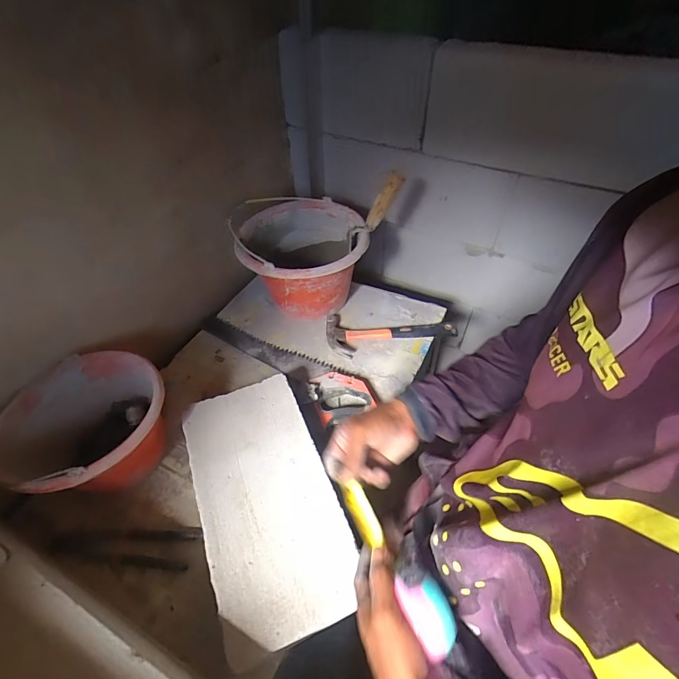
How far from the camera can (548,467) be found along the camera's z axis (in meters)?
0.256

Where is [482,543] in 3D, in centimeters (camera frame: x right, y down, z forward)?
(12.0, 17.1, 30.8)

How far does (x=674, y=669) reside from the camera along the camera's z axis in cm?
17.4

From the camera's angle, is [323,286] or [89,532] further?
[323,286]

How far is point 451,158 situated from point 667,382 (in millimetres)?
820

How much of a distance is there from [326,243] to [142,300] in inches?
18.90

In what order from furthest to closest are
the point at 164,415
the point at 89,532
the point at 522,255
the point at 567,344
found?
the point at 522,255 → the point at 164,415 → the point at 89,532 → the point at 567,344

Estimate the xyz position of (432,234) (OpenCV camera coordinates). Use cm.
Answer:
(25.8, -29.0, 101.3)

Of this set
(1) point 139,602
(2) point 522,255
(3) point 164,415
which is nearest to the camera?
(1) point 139,602

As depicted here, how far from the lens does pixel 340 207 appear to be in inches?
35.14

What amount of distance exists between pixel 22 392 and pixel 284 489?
0.472 meters

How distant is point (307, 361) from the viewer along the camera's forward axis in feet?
2.743

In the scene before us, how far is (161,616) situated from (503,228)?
103.0 centimetres

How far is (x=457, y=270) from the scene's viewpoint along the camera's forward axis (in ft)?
3.462

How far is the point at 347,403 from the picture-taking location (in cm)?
75.7

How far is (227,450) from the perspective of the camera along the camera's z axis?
0.614 meters

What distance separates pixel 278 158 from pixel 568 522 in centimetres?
107.7

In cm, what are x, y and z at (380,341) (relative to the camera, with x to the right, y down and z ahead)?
(9.6, 0.4, 85.7)

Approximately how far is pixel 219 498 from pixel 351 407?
28.6 cm

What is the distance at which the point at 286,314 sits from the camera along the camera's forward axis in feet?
3.014

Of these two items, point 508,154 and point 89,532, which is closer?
point 89,532

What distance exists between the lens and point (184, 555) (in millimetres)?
585
